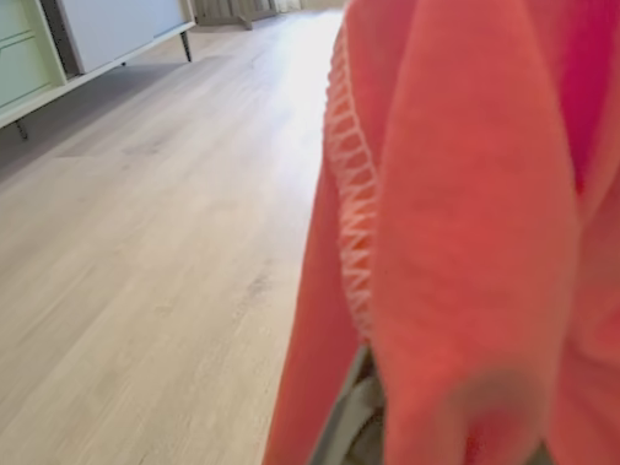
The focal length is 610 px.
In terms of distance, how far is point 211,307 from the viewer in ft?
3.698

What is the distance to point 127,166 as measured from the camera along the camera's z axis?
181.5 cm

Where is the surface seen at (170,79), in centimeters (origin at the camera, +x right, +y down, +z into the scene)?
(-58.2, -65.0, 269.7)

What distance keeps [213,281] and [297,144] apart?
68.9 cm

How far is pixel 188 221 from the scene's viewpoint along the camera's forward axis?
1448 mm

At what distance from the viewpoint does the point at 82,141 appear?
2078 millimetres

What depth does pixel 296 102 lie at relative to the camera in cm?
217.2

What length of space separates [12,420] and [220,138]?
3.679 feet

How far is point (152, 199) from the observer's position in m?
1.580

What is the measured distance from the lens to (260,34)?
338.3cm

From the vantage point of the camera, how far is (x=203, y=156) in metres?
1.807

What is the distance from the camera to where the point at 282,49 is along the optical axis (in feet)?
9.729

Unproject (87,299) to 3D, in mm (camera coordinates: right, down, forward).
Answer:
(-396, 121, 1214)

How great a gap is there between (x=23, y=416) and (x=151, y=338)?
0.202 metres

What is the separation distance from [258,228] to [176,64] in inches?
72.88

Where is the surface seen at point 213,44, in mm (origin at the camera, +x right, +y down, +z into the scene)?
(-497, -977, 3264)
